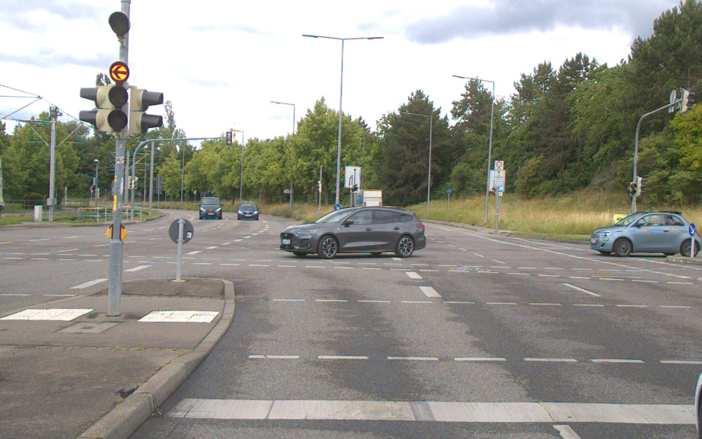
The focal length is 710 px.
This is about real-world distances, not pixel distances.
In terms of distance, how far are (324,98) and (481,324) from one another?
56.7 meters

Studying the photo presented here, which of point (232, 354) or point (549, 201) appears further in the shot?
point (549, 201)

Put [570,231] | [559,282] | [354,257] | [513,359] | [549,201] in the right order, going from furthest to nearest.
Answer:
[549,201] > [570,231] > [354,257] > [559,282] > [513,359]

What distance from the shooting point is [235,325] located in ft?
29.3

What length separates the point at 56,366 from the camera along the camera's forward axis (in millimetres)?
6053

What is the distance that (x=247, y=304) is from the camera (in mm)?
10865

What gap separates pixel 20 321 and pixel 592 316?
7.52m

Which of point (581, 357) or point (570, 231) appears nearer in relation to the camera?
point (581, 357)

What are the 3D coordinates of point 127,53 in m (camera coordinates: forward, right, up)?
(9.10, -2.84, 2.00)

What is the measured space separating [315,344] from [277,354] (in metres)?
0.68

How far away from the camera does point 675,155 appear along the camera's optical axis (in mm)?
49657

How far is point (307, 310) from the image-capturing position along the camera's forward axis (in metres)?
10.2

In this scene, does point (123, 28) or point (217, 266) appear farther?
point (217, 266)

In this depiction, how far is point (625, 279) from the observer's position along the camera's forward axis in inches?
604

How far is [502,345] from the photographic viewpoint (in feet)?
25.7

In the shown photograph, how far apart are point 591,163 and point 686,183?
21.6 metres

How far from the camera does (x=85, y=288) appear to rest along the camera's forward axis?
12368 millimetres

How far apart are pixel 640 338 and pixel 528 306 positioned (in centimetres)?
253

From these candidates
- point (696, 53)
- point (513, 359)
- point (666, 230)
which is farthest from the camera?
point (696, 53)

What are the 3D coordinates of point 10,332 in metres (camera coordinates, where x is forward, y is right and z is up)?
(8.15, -3.83, -1.21)

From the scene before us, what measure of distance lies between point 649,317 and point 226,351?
6148mm

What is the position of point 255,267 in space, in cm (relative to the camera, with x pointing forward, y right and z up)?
(1710, -228, -108)

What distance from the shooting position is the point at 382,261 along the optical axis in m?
19.8
